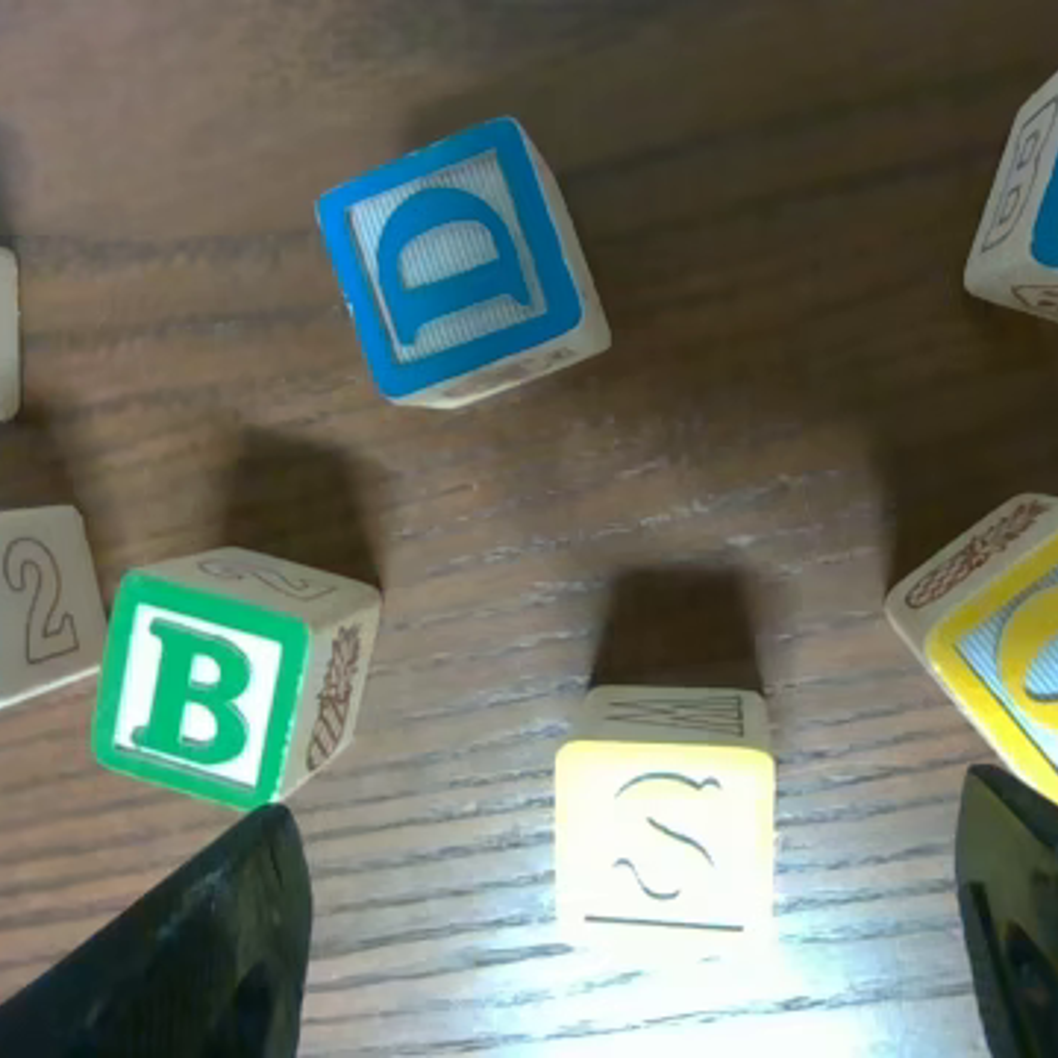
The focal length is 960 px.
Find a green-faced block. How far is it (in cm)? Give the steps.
Position in the image: (239, 648)
Opposite edges: (107, 645), (356, 707)
Size in pixels = sqrt((356 - 107)**2 + (707 - 645)**2) = 257 px
Physical size ~ 3.9 cm
Distance = focal length * physical size / size in pixels = 960 * 3.9 / 257 = 14.6 cm
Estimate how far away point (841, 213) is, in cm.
14.9
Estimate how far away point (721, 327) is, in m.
0.15
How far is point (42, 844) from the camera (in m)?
0.17
